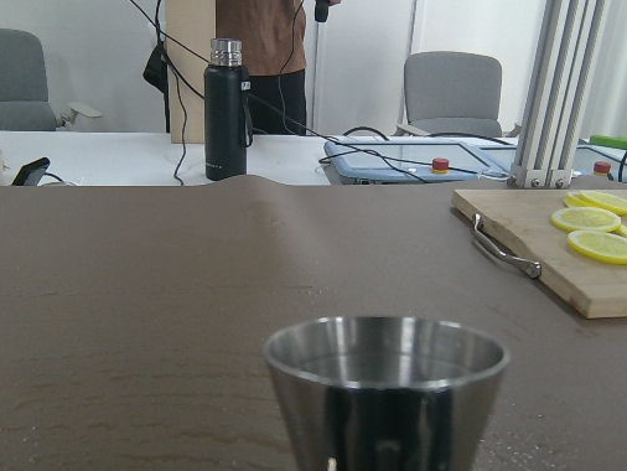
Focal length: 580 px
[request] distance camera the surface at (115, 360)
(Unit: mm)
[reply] 332 millimeters
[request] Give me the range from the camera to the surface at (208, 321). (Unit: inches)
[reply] 14.8 inches
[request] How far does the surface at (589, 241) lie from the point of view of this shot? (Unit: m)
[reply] 0.473 meters
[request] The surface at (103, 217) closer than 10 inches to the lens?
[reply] no
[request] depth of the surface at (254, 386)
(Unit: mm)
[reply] 317 millimeters
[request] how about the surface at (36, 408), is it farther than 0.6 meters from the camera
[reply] no
